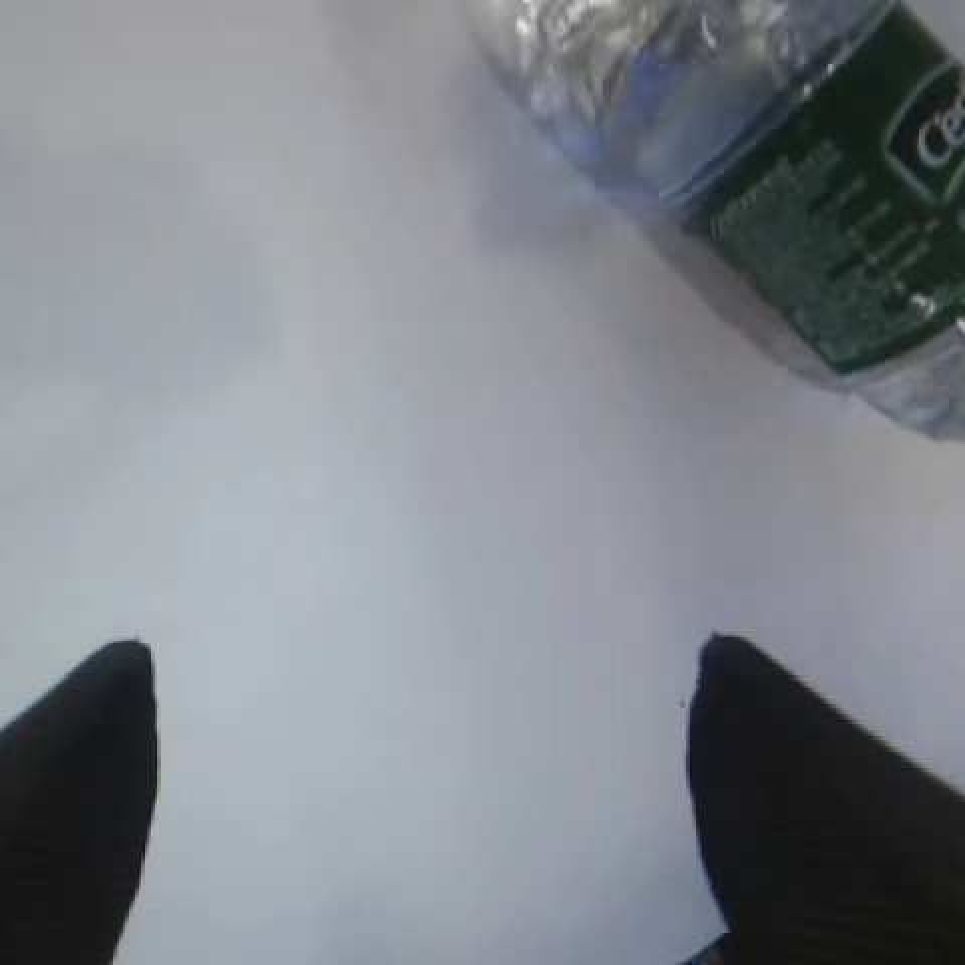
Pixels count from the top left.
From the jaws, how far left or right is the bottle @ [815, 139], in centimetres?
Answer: right by 7.6 centimetres
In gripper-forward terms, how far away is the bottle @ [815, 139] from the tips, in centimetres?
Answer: 9.8 centimetres
